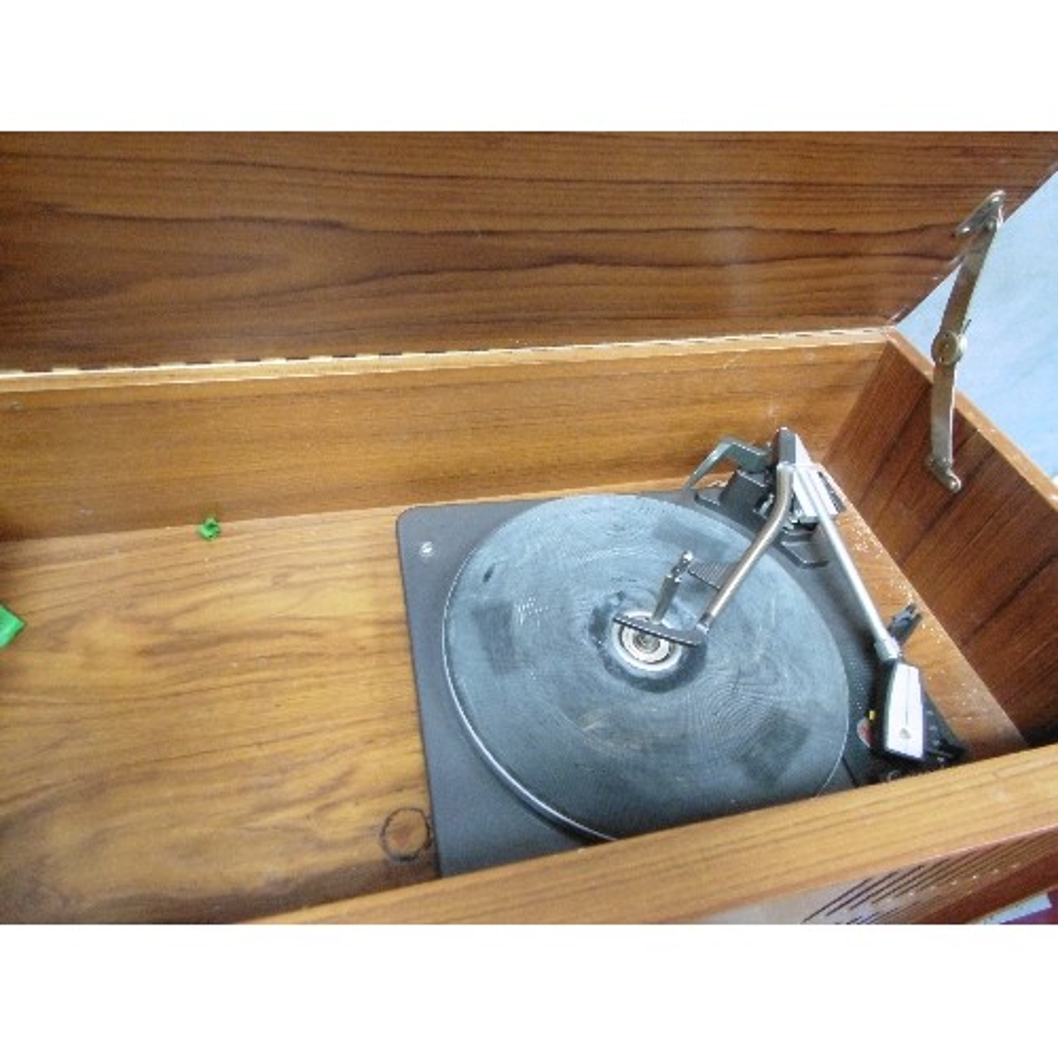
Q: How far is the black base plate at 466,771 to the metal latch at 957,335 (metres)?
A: approx 0.420 metres
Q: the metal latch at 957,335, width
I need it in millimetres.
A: About 18 millimetres, judging by the image.
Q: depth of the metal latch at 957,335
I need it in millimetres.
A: Estimated at 670 millimetres.
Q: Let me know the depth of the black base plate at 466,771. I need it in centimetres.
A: It's about 61.3 centimetres away.
